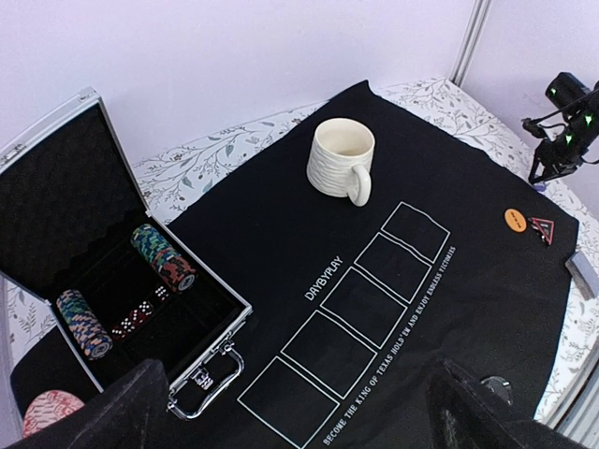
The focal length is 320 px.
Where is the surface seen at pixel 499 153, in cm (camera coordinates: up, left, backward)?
(14.6, -44.3, -59.1)

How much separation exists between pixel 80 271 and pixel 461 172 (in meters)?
0.65

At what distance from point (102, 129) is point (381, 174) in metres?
0.43

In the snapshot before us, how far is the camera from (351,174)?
0.45 metres

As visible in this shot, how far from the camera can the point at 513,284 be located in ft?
1.35

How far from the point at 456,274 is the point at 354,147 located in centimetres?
24.6

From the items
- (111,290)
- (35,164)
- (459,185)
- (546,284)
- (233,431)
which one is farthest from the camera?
(459,185)

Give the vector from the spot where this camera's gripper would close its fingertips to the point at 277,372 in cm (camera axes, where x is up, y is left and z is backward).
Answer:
(-12.4, 2.3, -24.6)

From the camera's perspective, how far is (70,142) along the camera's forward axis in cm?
25.7

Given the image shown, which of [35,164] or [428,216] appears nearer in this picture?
[35,164]

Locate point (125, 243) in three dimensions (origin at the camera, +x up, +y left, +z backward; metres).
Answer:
(-0.032, 0.233, -0.392)

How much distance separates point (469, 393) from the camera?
0.07 metres

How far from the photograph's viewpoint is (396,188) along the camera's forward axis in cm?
51.1

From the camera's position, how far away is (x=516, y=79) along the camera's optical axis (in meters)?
0.63

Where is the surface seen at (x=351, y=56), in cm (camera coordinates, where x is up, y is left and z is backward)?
(33.5, -11.1, -58.6)

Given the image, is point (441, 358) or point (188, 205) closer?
point (441, 358)

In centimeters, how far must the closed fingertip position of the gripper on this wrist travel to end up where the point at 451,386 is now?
4.8

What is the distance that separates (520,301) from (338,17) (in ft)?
1.88

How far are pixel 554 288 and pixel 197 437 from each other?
0.57 m

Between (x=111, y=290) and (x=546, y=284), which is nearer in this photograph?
(x=111, y=290)

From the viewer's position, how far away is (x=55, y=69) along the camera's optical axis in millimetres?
323

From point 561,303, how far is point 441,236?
253mm

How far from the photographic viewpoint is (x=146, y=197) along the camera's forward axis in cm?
48.0

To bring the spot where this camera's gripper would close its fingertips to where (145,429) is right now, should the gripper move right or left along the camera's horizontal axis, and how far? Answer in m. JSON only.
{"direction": "left", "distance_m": 0.047}

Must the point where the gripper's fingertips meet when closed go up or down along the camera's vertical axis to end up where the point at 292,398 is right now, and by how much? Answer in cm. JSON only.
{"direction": "down", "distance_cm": 14.9}

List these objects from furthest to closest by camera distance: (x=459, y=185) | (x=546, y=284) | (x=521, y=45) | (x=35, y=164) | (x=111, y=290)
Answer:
(x=521, y=45), (x=459, y=185), (x=546, y=284), (x=111, y=290), (x=35, y=164)

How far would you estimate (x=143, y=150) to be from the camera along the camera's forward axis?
1.679 ft
